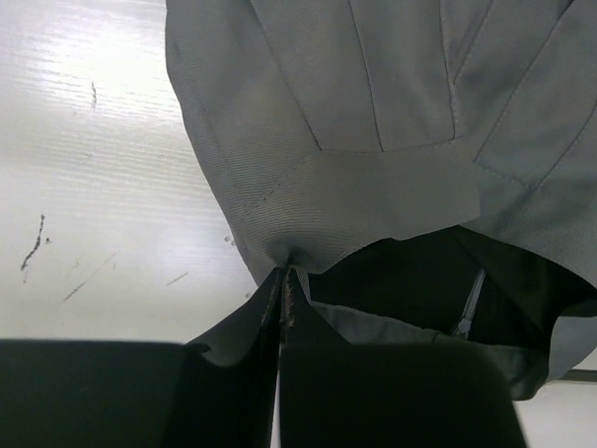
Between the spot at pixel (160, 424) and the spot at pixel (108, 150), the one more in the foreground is the spot at pixel (160, 424).
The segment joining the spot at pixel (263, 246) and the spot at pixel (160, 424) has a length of 5.1 inches.
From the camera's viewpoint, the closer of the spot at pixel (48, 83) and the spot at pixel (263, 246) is the spot at pixel (263, 246).
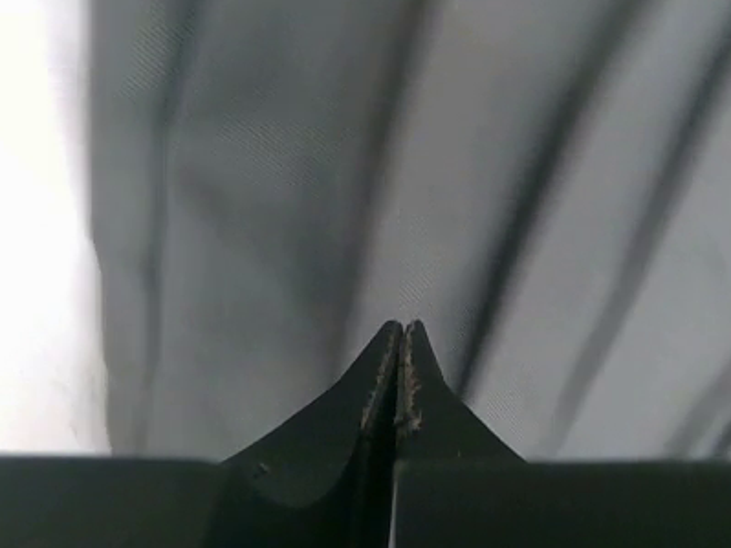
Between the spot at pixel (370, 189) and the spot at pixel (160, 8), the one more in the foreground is the spot at pixel (160, 8).
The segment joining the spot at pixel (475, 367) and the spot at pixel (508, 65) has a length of 4.1 inches.
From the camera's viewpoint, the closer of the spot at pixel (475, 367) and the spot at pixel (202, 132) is the spot at pixel (202, 132).
